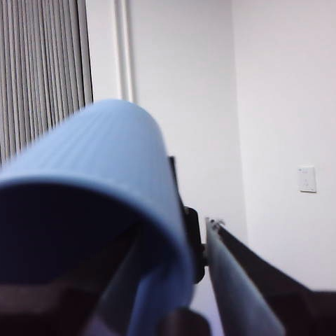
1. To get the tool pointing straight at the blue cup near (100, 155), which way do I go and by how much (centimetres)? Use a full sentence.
The gripper is lined up with the blue cup near (100, 155) once it moves 2.9 centimeters left and 3.6 centimeters up.
